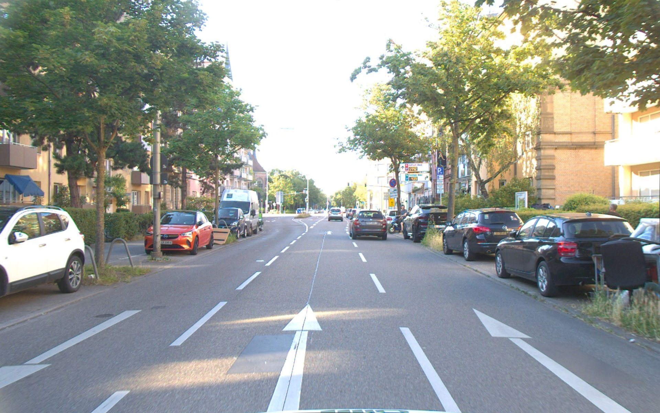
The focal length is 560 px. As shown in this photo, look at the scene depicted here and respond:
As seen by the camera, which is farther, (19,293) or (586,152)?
(586,152)

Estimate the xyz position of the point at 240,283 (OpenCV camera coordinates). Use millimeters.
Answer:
(-1996, 1612, 11640)

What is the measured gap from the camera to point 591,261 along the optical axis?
9.27 metres

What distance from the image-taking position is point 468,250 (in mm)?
16722

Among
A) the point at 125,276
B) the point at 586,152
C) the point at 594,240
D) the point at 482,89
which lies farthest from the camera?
the point at 586,152

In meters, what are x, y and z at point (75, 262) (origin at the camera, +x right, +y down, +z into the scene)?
(-4.98, 1.08, 10.65)

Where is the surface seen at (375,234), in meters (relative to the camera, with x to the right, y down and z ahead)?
(1.92, 1.44, 26.54)

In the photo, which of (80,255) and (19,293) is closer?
(19,293)

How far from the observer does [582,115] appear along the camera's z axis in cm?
3534

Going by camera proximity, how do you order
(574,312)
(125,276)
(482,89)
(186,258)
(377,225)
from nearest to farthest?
(574,312) < (125,276) < (186,258) < (482,89) < (377,225)

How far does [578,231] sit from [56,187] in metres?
32.1

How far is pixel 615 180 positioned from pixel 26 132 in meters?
33.7

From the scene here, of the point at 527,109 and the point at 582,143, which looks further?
the point at 527,109

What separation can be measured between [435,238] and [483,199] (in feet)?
61.8

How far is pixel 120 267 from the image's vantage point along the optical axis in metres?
15.1

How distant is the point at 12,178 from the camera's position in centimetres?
2747

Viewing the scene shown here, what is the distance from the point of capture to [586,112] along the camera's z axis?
3531 centimetres

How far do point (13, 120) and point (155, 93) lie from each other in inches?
114

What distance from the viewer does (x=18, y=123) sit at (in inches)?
437

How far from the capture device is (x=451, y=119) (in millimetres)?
21999

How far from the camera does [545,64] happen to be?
28.0 ft

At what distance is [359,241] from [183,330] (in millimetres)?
18854

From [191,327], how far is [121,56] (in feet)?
18.9
